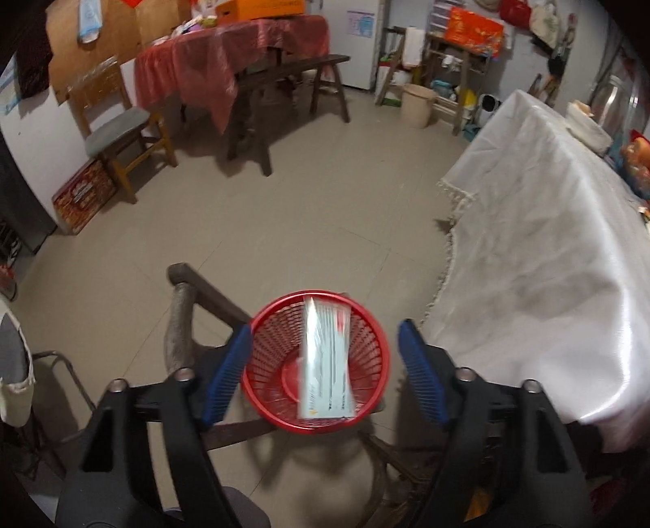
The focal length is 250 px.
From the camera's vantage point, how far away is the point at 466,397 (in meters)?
0.061

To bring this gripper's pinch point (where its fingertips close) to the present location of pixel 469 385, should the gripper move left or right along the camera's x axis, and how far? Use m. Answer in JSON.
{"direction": "right", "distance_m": 0.047}

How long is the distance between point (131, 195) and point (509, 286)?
1.566m

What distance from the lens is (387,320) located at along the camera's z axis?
0.803 metres

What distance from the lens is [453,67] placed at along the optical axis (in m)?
1.265

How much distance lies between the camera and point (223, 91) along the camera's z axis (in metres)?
0.786

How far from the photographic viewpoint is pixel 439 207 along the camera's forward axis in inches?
43.93

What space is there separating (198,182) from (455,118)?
1874mm

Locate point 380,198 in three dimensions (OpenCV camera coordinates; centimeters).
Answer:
(25.4, -28.9, 112.6)

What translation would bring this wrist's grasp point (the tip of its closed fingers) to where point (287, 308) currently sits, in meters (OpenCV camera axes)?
(-0.060, 0.042, 0.255)

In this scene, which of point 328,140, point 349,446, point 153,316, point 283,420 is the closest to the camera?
point 283,420

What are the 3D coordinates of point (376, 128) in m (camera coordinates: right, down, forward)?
(0.344, -0.897, 1.522)

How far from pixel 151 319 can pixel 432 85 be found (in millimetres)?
2386

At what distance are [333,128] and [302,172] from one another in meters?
0.526

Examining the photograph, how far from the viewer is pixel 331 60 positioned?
1158 mm

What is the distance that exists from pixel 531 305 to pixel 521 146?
0.361 meters

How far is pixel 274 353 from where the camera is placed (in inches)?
15.79

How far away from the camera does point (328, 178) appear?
1.183 metres

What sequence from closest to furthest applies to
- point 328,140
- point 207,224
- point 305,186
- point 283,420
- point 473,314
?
point 283,420 < point 473,314 < point 207,224 < point 305,186 < point 328,140

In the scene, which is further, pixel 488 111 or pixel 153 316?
pixel 488 111

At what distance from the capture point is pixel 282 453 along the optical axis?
0.555 meters

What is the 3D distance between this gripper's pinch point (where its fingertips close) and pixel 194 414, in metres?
0.085

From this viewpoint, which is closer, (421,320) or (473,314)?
(473,314)

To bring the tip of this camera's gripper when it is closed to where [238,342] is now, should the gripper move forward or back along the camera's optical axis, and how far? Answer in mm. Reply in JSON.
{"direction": "back", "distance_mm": 34}

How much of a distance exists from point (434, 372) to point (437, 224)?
1099 millimetres

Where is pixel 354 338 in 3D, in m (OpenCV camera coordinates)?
(0.049, 0.136, 0.416)
